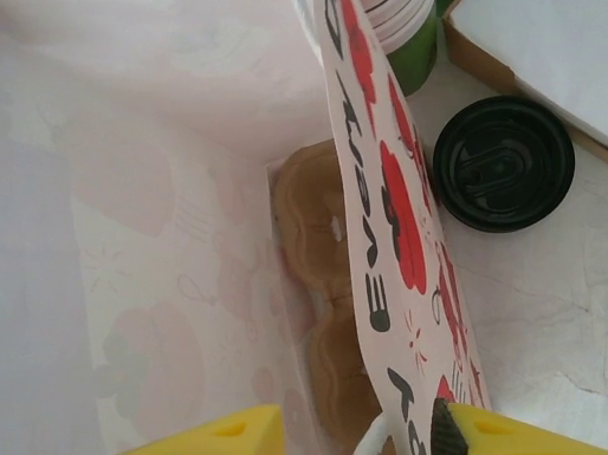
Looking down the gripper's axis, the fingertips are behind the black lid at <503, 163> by 24.3 centimeters.
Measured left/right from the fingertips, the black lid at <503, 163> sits 10.1 centimeters right.
